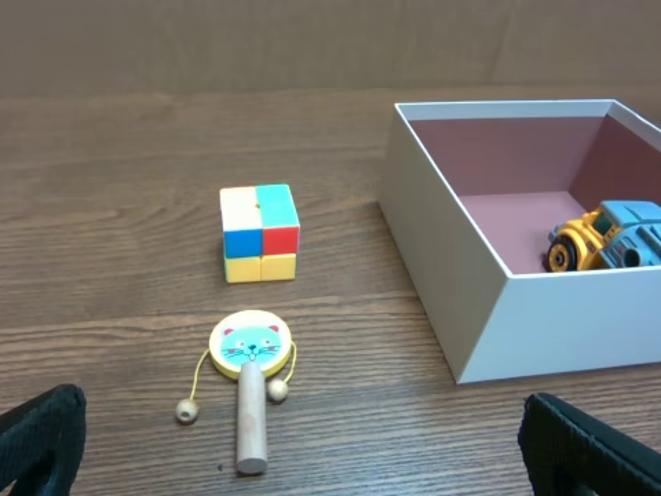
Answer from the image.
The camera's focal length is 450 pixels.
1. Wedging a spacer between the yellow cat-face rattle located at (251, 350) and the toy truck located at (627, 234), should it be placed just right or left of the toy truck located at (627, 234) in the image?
left
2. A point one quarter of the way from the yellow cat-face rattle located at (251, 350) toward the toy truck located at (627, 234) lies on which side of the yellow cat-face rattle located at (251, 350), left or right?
right
